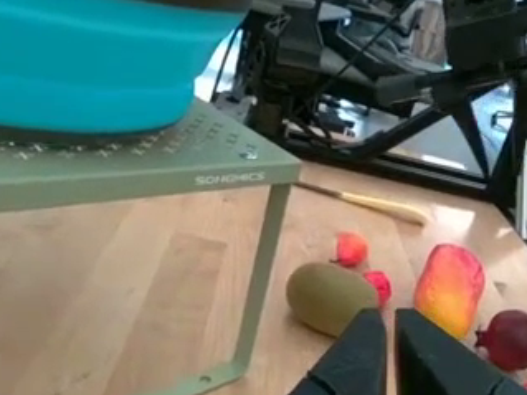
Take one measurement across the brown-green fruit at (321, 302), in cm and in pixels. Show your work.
True size ≈ 5.3 cm
Endpoints: (302, 322), (351, 273)
Apparent size = √((351 − 302)² + (322 − 273)²) = 69 px
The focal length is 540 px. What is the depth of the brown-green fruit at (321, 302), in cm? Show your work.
Distance = focal length × true size ÷ apparent size = 540 × 5.3 ÷ 69 = 41.5 cm
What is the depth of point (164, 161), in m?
0.24
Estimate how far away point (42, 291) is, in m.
0.37
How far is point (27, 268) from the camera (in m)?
0.39
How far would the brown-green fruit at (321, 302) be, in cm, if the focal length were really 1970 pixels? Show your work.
Distance = focal length × true size ÷ apparent size = 1970 × 5.3 ÷ 69 = 151.3 cm
